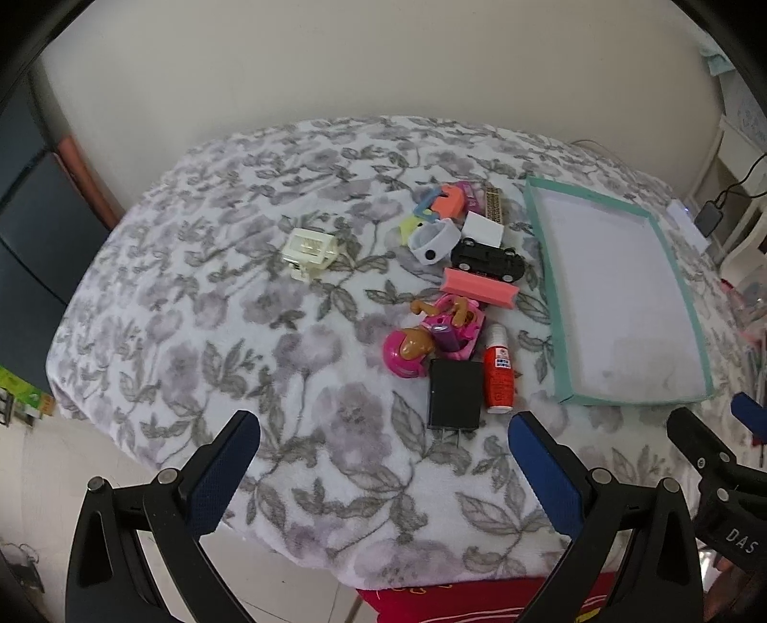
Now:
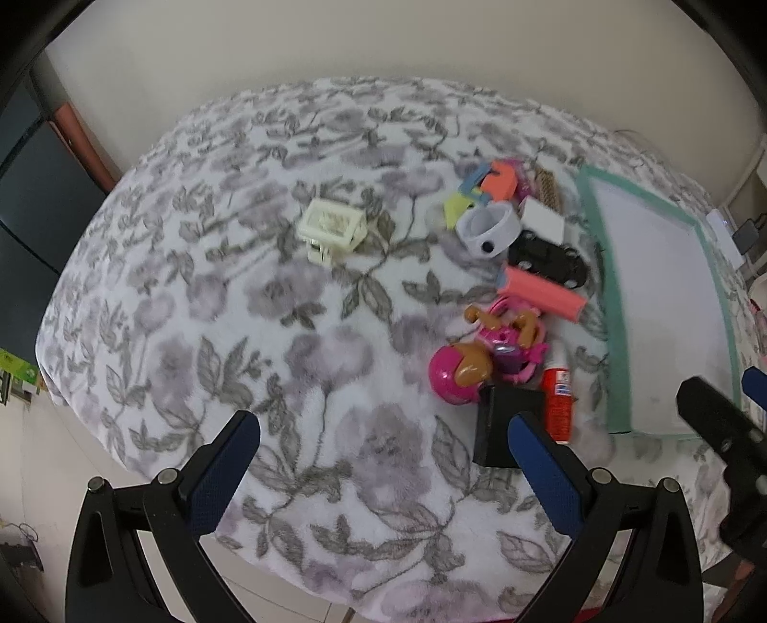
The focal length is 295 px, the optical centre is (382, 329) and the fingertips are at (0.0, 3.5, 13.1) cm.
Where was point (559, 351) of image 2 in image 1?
[498, 333]
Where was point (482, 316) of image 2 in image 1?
[426, 307]
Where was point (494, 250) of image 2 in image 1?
[436, 257]
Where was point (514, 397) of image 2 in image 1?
[454, 367]
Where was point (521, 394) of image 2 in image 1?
[461, 366]
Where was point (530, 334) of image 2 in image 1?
[463, 316]
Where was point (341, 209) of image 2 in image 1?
[316, 235]
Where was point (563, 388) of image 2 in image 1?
[502, 361]
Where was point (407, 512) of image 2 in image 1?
[372, 472]
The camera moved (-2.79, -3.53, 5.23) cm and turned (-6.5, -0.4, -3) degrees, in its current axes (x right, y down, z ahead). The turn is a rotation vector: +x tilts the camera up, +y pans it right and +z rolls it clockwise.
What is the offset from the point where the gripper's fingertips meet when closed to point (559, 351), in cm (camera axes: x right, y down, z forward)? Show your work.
Same point in image 1: (498, 333)
Lens distortion: too large to triangulate
Depth ≈ 19.0 cm
Right of the camera ≈ 13.1 cm
Down from the camera ≈ 1.7 cm
Offset = (right, down, depth) - fingertips = (13.1, 1.7, 19.0) - (0.0, 3.5, 13.1) = (13.1, -1.8, 5.9) cm
Between the fingers? no
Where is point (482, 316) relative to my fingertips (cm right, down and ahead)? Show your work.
Same point in image 1: (426, 307)
Lens distortion: too large to triangulate
Depth ≈ 18.9 cm
Right of the camera ≈ 6.7 cm
Down from the camera ≈ -0.9 cm
Offset = (right, down, depth) - fingertips = (6.7, -0.9, 18.9) - (0.0, 3.5, 13.1) = (6.7, -4.4, 5.8) cm
Between the fingers? no
